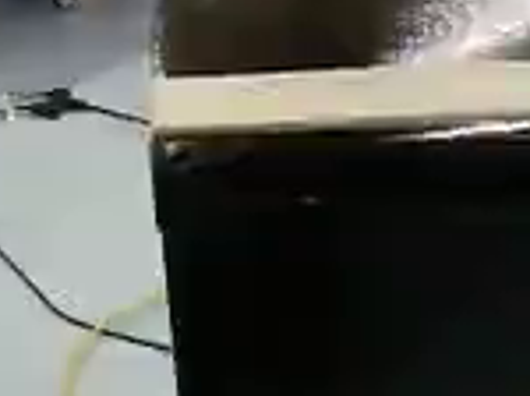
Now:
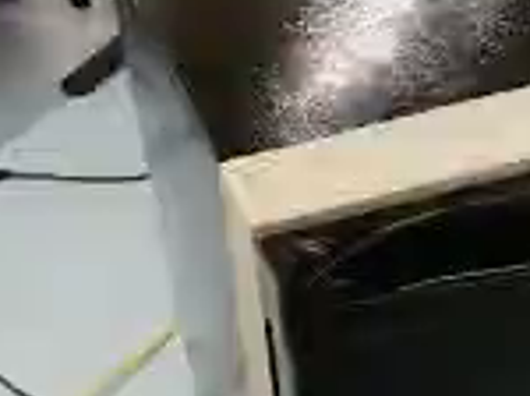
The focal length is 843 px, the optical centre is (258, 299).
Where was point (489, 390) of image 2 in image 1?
[338, 306]
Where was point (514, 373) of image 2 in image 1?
[360, 295]
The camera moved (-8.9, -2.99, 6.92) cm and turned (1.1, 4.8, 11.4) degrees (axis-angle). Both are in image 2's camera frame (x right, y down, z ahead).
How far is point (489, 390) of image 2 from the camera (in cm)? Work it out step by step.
Same point in image 1: (338, 306)
Lens distortion: small
Corrected for the turn = (338, 306) rotated by (-1.1, -4.8, -11.4) degrees = (269, 313)
Parallax in x = 269 - 489 = -220 px
Pixels from centre = 269 - 258 = 11 px
Depth = (focal length * move right - pixels from centre * move ahead) / parallax = (843 * (-8.9) - 11 * 6.92) / (-220) = (-7502.7 - 76.12) / (-220) = -7578.82 / (-220) = 34.4 cm
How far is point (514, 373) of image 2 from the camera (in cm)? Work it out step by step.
Same point in image 1: (360, 295)
Lens distortion: small
Corrected for the turn = (360, 295) rotated by (-1.1, -4.8, -11.4) degrees = (288, 298)
Parallax in x = 288 - 514 = -226 px
Pixels from centre = 288 - 258 = 30 px
Depth = (focal length * move right - pixels from centre * move ahead) / parallax = (843 * (-8.9) - 30 * 6.92) / (-226) = (-7502.7 - 207.6) / (-226) = -7710.3 / (-226) = 34.1 cm
